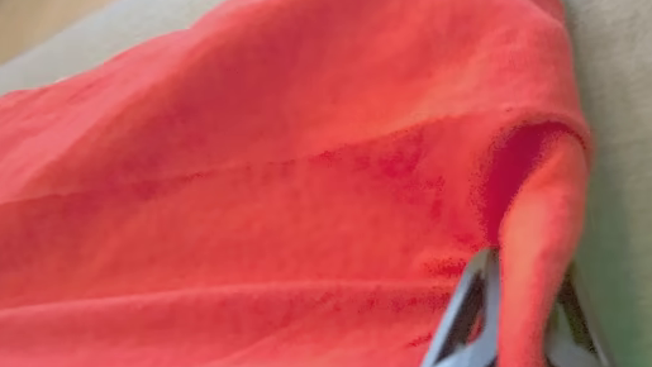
Between the surface at <344, 38> and the surface at <617, 157>, the one lying at greater depth is the surface at <344, 38>.
The photo places the surface at <266, 93> at a depth of 17 cm.
Looking through the camera, the surface at <337, 218> is about 15 cm away.
The distance separating the surface at <337, 218> and the surface at <344, 38> is roughly 5 cm.
The surface at <393, 57> has a depth from the camera of 16 cm.
The camera depth at the surface at <317, 256> is 15 cm.
distance from the surface at <261, 237> to the surface at <617, 157> is roughly 9 cm
